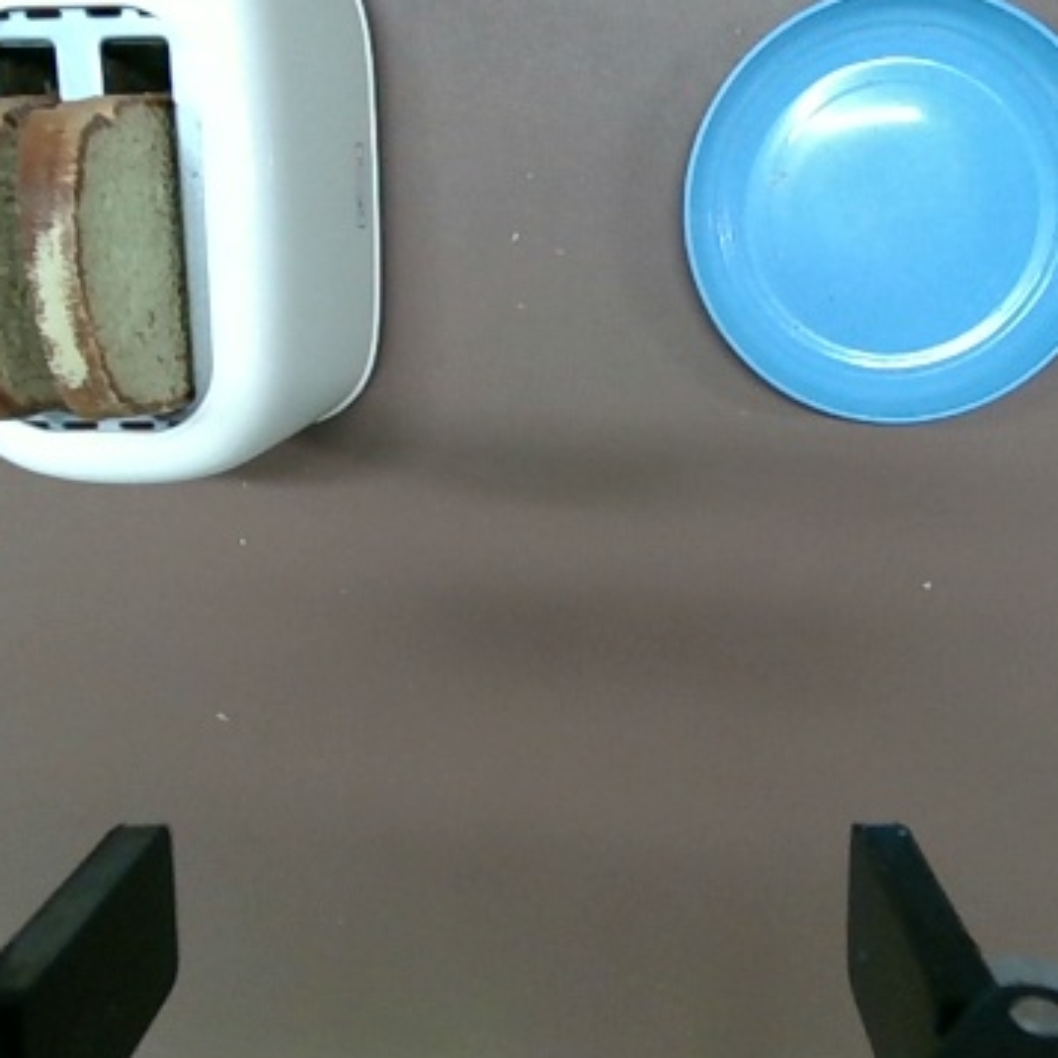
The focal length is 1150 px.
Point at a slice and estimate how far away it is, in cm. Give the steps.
Pixel: (99, 208)
Edges: (92, 100), (116, 416)
Size in pixels = sqrt((116 - 92)^2 + (416 - 100)^2) = 317 px
Physical size ≈ 10.0 cm
Distance from the camera = focal length * physical size / size in pixels = 1150 * 10.0 / 317 = 36.3 cm
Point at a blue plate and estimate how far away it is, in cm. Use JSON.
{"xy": [905, 188], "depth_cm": 53.7}
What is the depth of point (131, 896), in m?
0.137
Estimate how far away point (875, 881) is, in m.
0.135
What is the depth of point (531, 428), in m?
0.579
